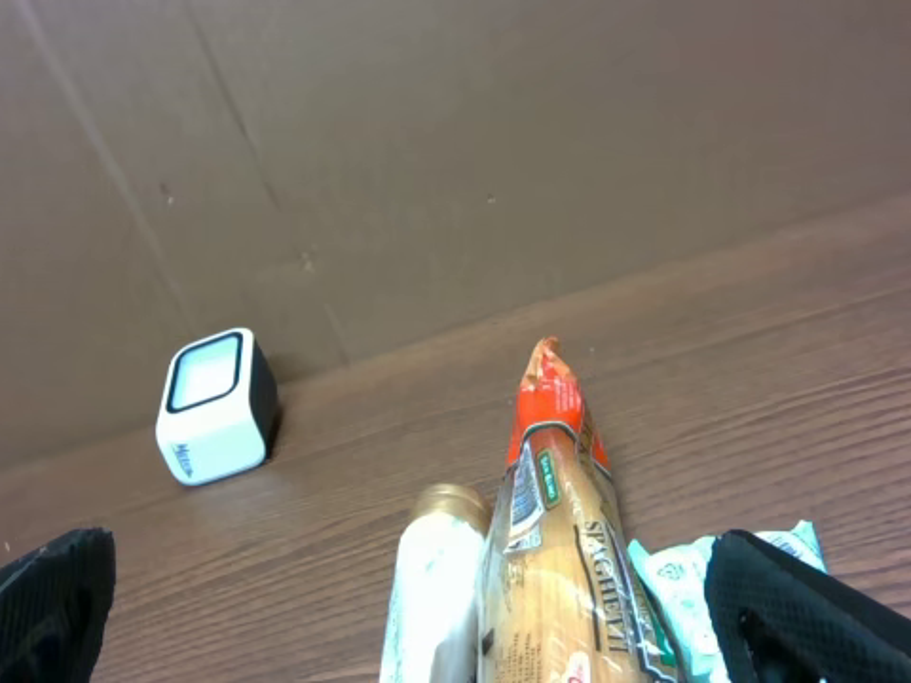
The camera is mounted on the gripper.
[request] Depth reading at the tube at pixel column 429, row 589, in metres?
[reply] About 0.281 m.
[request] how far left right up down to get on the tube at pixel column 429, row 589
(in metres)
[reply] 0.009 m right, 0.150 m down.
